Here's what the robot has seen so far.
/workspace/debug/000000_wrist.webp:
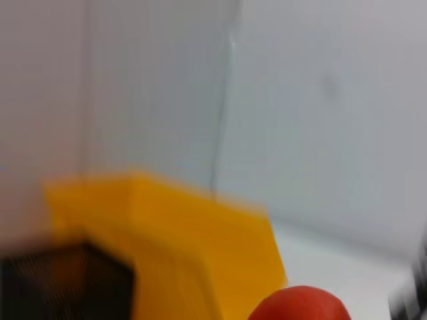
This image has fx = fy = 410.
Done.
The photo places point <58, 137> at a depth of 16.8 inches.
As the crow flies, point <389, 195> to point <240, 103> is 13.1 inches.
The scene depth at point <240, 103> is 32.7 inches.
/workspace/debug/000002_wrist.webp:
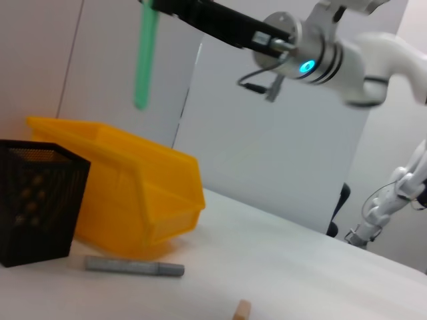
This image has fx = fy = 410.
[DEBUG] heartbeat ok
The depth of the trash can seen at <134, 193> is 18.1 inches.
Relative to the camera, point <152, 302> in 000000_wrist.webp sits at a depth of 14.3 inches.
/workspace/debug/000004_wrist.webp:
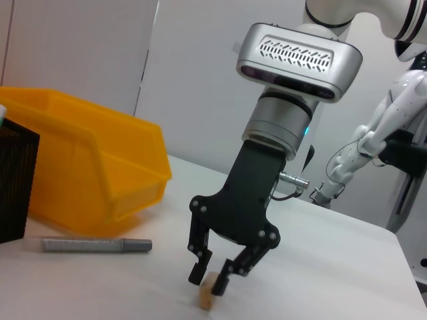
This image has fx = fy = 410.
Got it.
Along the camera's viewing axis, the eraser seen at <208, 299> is 14.9 inches out.
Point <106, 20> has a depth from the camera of 28.6 inches.
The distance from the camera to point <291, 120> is 14.6 inches.
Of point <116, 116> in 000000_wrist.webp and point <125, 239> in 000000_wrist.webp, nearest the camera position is point <125, 239> in 000000_wrist.webp.
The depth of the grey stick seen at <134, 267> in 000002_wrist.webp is 17.8 inches.
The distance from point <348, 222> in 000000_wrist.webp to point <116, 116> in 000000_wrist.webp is 19.6 inches.
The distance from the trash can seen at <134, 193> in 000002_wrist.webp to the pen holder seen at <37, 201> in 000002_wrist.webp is 4.1 inches.
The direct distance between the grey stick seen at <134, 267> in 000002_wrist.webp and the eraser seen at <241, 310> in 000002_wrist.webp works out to 4.9 inches.
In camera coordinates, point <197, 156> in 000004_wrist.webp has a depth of 36.6 inches.
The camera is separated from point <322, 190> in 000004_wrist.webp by 81.0 inches.
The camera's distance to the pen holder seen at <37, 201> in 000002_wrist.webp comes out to 15.7 inches.
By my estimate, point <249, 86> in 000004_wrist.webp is 34.4 inches from the camera.
